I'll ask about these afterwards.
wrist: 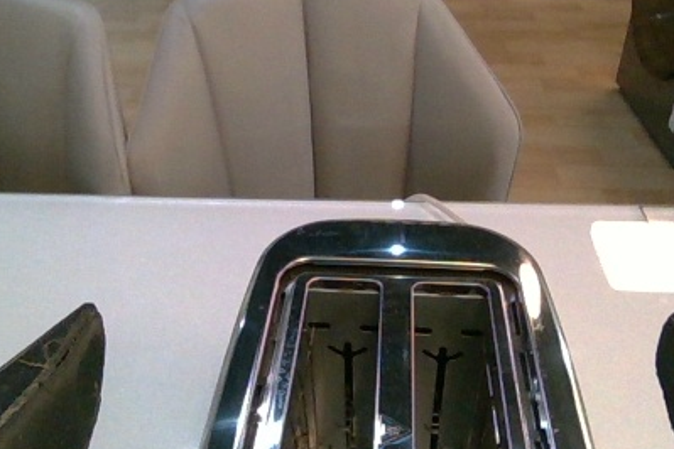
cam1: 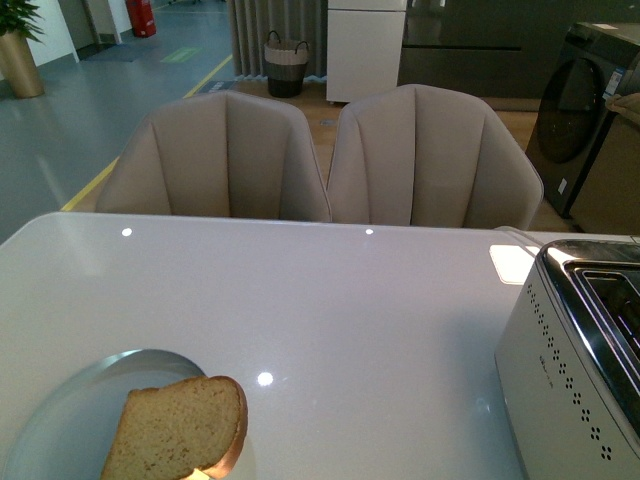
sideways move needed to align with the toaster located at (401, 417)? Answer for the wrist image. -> 0.023 metres to the right
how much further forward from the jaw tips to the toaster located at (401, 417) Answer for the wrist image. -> 0.114 metres
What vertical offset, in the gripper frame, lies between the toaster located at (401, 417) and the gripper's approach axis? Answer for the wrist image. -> 0.152 metres down
